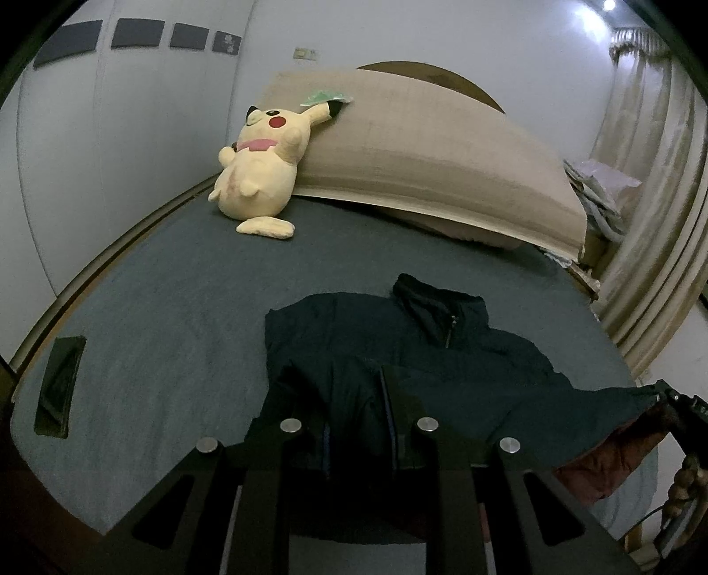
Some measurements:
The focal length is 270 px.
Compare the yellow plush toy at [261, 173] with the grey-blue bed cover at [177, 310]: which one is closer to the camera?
The grey-blue bed cover is closer to the camera.
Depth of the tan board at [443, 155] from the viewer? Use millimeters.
Depth: 585 millimeters.
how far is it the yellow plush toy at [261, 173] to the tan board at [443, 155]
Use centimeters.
It's about 44.1 centimeters.
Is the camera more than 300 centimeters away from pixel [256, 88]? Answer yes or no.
no
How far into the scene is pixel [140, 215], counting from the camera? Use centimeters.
That's 95.3 centimeters.
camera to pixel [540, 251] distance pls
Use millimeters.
Somewhere near 1020 millimeters.
